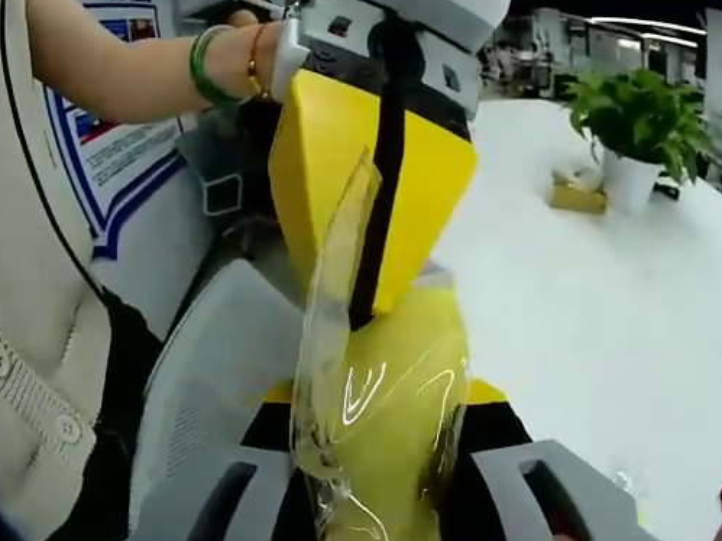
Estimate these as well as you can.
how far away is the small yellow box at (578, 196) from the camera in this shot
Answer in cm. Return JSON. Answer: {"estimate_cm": 48.7}
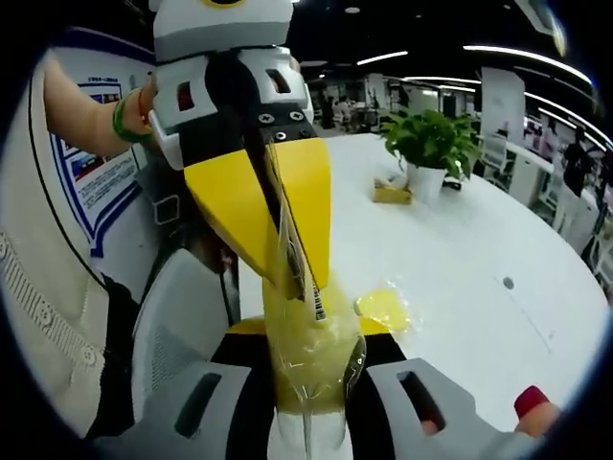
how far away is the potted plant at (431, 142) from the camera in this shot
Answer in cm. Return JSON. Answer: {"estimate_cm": 47.4}
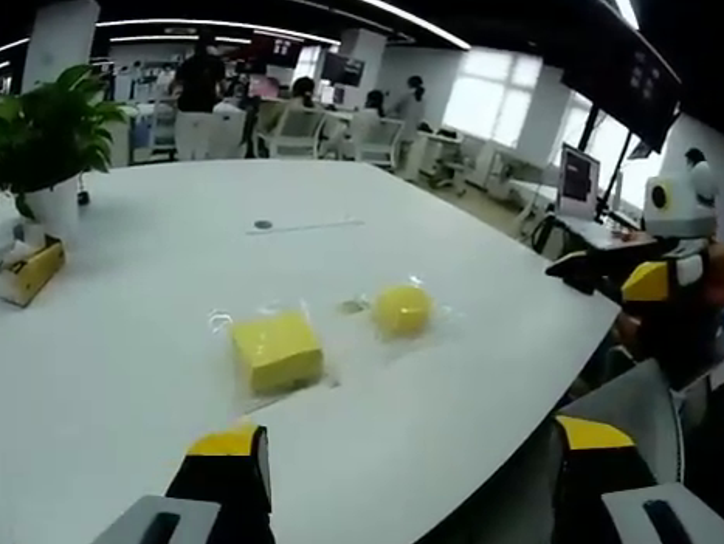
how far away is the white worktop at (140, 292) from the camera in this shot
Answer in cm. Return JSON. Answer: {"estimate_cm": 39.9}
